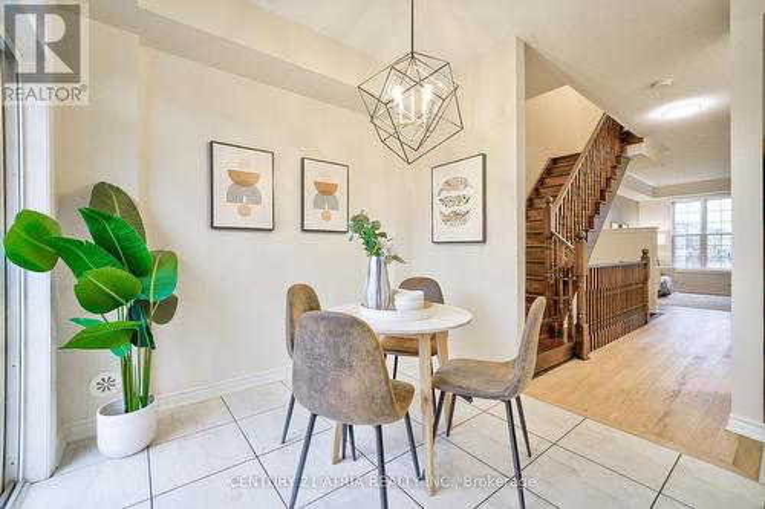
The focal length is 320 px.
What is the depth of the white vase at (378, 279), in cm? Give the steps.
Edges: (380, 255), (374, 309)
True size ~ 31.8 cm
Apparent size = sqrt((380 - 374)**2 + (309 - 255)**2) = 54 px
Depth = focal length * true size / apparent size = 320 * 31.8 / 54 = 188.4 cm
